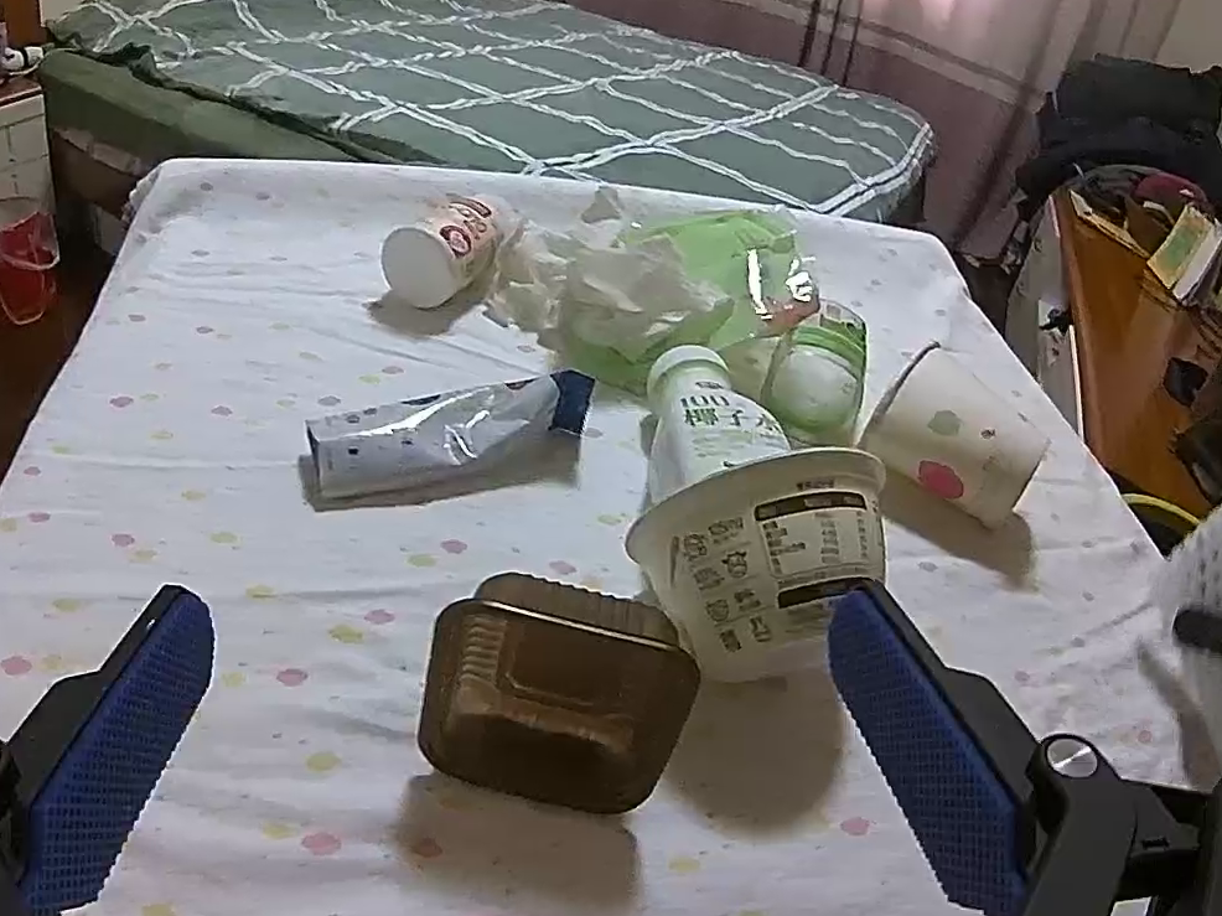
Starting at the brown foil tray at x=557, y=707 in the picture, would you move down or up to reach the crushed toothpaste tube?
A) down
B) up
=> B
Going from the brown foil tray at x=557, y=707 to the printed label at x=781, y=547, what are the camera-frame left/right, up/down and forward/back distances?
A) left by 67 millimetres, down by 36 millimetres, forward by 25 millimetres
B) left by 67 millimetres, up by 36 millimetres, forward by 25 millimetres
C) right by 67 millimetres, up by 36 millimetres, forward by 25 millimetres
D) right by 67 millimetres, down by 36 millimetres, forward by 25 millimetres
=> C
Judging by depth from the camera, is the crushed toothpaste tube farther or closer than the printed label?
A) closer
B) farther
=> B
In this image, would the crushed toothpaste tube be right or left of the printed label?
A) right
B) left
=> B
